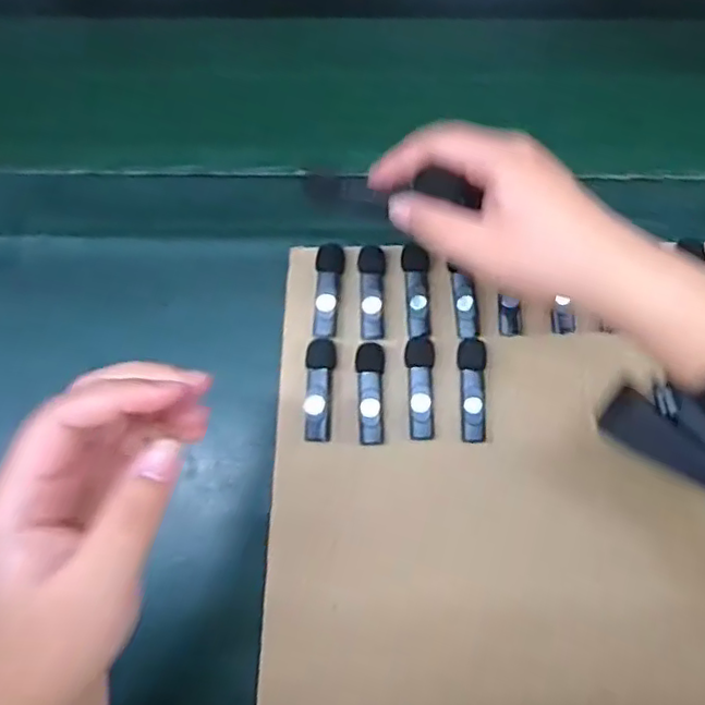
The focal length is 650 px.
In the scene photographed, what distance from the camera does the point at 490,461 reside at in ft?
1.542

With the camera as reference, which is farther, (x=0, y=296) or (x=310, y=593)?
(x=0, y=296)

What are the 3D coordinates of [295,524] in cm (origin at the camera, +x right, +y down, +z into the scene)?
(-3.1, 10.3, 45.3)

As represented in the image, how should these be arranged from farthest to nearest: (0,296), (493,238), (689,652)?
(0,296) → (689,652) → (493,238)

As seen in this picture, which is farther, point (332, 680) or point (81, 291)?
point (81, 291)

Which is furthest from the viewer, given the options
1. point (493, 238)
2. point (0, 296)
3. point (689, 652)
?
point (0, 296)

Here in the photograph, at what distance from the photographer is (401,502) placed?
470 millimetres

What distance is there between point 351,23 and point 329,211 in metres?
0.202

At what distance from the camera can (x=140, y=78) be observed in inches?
23.02

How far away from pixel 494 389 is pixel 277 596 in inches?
7.35

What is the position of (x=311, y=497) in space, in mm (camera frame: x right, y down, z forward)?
(-22, 88, 456)

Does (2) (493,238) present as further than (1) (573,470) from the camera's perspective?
No

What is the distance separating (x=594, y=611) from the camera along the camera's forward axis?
43.8 cm

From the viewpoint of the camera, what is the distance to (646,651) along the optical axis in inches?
16.50

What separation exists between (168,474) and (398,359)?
19.9 centimetres

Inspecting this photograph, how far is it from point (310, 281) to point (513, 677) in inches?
11.11

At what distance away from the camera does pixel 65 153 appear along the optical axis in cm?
60.1

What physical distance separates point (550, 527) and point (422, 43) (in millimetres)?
419

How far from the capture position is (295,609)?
17.60 inches

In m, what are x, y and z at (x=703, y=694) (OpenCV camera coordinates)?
(0.207, 0.194, 0.397)

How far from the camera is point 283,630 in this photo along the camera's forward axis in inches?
17.43

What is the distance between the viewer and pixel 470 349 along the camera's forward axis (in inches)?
17.21

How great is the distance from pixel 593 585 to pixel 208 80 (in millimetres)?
520
